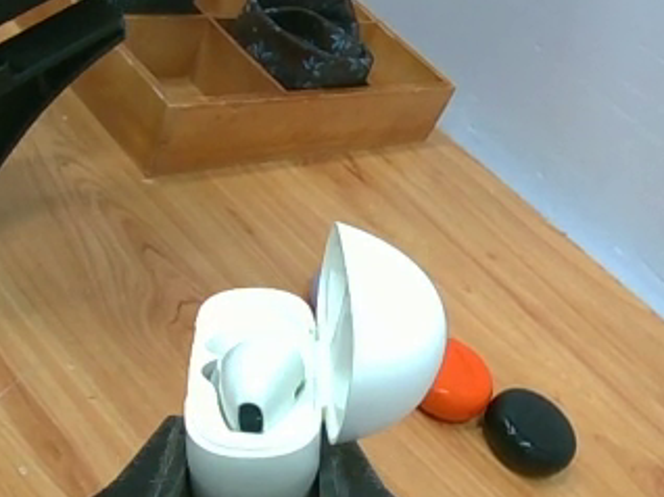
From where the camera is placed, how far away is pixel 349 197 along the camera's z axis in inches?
21.08

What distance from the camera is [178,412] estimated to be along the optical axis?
0.341 meters

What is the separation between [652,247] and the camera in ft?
2.035

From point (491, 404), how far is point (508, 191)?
0.872 feet

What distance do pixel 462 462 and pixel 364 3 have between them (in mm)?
471

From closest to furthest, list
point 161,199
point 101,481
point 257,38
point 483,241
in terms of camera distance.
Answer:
point 101,481
point 161,199
point 257,38
point 483,241

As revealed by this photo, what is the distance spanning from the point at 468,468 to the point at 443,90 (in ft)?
1.022

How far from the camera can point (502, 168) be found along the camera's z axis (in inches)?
27.01

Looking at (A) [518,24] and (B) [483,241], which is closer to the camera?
(B) [483,241]

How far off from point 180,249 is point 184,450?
0.308 meters

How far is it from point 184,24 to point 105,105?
8.5 centimetres

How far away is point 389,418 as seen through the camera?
11.6 cm

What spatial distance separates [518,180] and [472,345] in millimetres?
247

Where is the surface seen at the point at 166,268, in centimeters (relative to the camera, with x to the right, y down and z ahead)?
(-8.4, 1.0, 40.9)

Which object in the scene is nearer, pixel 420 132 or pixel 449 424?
pixel 449 424

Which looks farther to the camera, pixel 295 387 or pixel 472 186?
pixel 472 186

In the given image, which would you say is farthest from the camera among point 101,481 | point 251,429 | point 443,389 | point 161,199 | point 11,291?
point 161,199

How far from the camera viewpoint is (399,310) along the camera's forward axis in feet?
0.391

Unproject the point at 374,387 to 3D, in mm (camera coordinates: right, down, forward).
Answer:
(6, 19, 112)

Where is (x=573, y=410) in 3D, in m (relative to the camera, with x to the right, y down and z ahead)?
(0.137, 0.093, 0.462)

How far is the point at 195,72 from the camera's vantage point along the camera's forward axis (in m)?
0.549

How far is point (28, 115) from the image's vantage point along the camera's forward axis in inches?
12.60

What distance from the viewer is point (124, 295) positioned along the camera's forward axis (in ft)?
1.253
